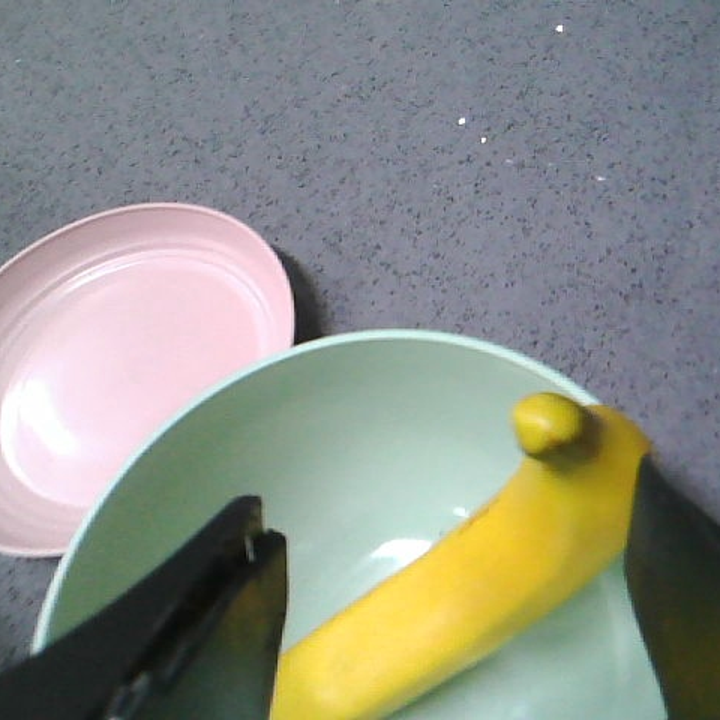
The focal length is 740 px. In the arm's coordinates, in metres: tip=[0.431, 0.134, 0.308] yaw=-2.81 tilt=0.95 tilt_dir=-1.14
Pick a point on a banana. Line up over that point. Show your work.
Banana: pixel (486, 578)
Spot straight below the gripper: (527, 707)
Offset right in the image ≈ -0.006 m
Offset up in the image ≈ 0.028 m
Image right, in the arm's axes = (cos(yaw), sin(yaw)) = (cos(-2.81), sin(-2.81)) = (-0.946, -0.326)
Image up, in the arm's axes = (-sin(yaw), cos(yaw)) = (0.326, -0.946)
Move = offset right · image right + offset up · image up = -0.006 · (-0.946, -0.326) + 0.028 · (0.326, -0.946) = (0.015, -0.025) m
Goal = tip + move = (0.431, 0.134) + (0.015, -0.025) = (0.446, 0.109) m
Length of the move = √(0.015² + (-0.025)²) = 0.029 m
Lined up before the move (within 0.02 m)? 0.029 ≥ 0.02, so no
